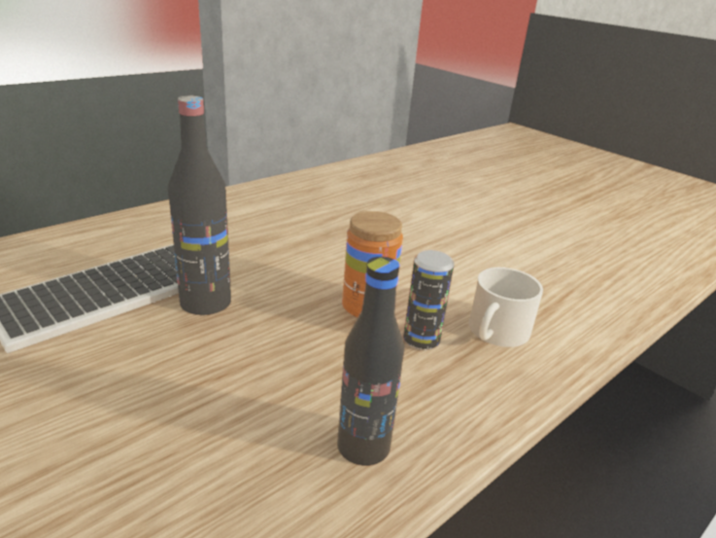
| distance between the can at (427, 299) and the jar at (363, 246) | 11.5 centimeters |
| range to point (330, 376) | 71.7 centimeters |
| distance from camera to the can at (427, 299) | 73.0 centimeters |
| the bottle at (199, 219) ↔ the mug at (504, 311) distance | 43.1 centimeters |
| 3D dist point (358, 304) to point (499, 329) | 20.4 centimeters |
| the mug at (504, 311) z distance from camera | 77.0 centimeters |
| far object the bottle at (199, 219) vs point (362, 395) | The bottle at (199, 219) |
